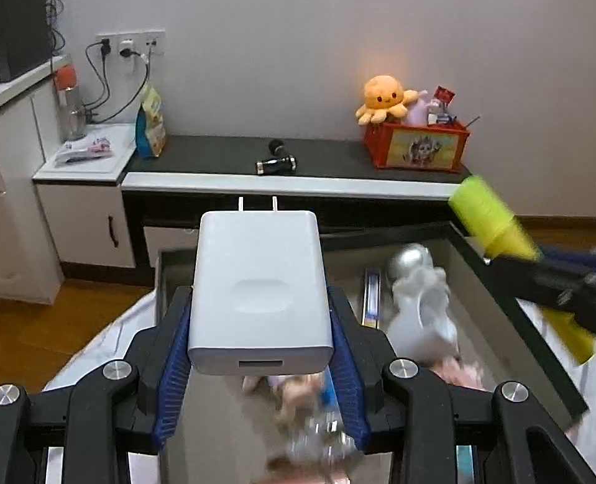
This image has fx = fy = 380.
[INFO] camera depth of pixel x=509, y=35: 45.9 inches
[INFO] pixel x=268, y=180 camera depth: 43.3 inches
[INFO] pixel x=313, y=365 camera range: 4.1 inches
